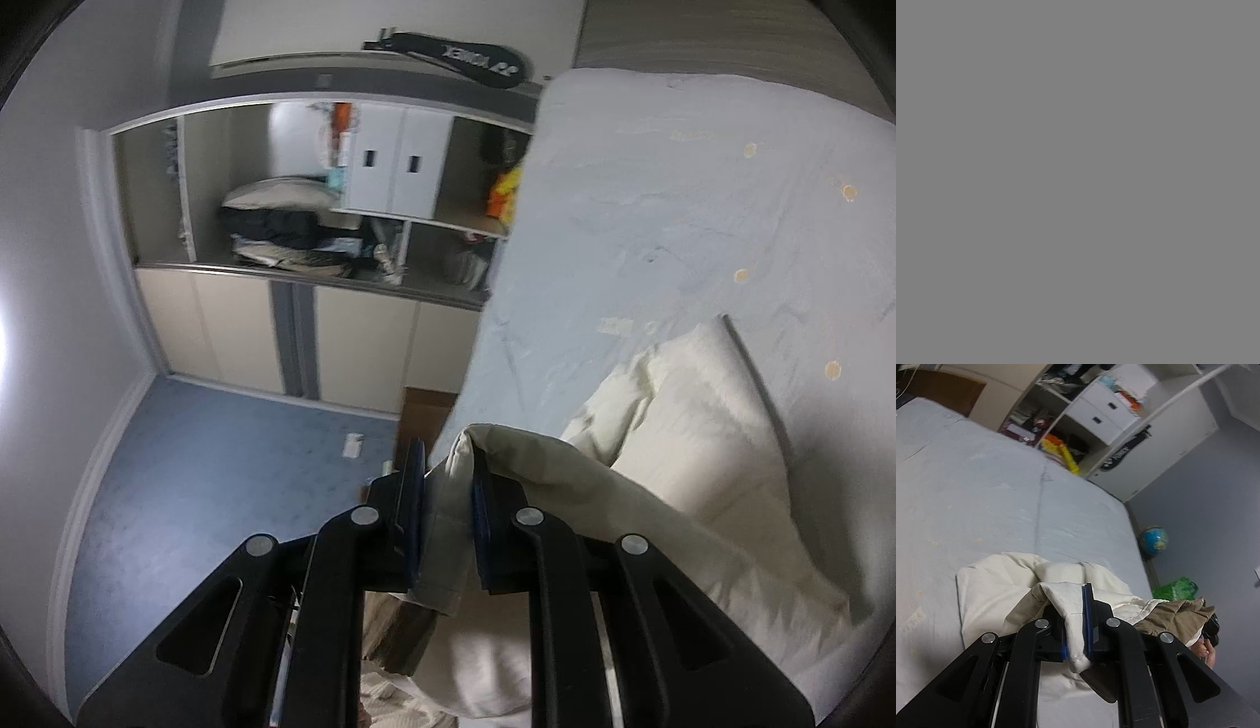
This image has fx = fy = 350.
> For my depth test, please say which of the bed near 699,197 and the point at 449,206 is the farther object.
point at 449,206
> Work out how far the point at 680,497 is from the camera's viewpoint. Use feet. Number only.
0.6
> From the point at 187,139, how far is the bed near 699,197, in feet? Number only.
6.2
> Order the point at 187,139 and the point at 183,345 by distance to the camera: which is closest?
point at 187,139
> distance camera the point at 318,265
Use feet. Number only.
5.0
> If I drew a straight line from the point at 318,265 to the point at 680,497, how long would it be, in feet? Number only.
5.4
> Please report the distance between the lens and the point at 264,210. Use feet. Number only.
4.3
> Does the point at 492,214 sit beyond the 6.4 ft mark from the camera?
No
